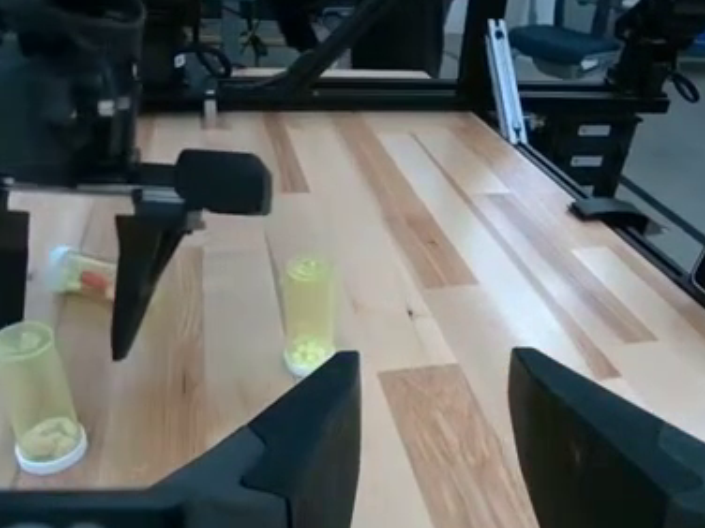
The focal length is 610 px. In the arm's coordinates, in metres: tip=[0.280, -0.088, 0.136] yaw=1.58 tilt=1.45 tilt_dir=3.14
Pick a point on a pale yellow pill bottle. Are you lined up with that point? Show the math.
Pale yellow pill bottle: pixel (36, 396)
Spot straight below the gripper: below the picture
Error right in the picture ≈ -0.139 m
Error up in the picture ≈ 0.099 m
Picture right, in the arm's axes = (cos(yaw), sin(yaw)) = (cos(1.58), sin(1.58)) = (-0.009, 1.000)
Picture up, in the arm's axes = (-sin(yaw), cos(yaw)) = (-1.000, -0.009)
Move = error right * picture right + error up * picture up = -0.139 * (-0.009, 1.000) + 0.099 * (-1.000, -0.009) = (-0.098, -0.140) m
New position = tip + move = (0.280, -0.088) + (-0.098, -0.140) = (0.182, -0.228) m
Length of the move = sqrt((-0.098)^2 + (-0.140)^2) = 0.171 m
Lined up (within 0.02 m)? 0.171 >= 0.02, so no
